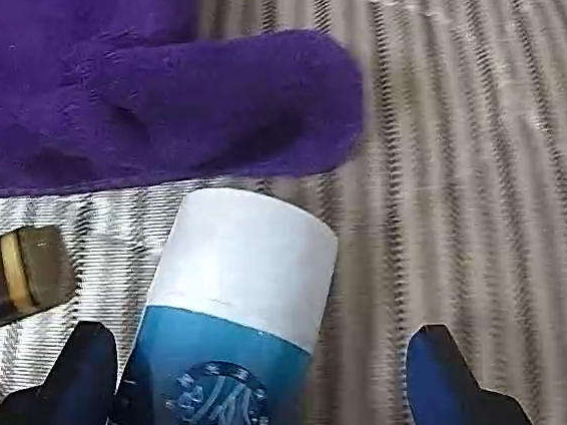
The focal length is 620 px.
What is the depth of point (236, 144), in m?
0.142
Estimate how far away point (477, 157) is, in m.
0.157
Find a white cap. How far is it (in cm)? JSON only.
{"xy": [247, 259], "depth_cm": 10.8}
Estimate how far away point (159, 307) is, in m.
0.108
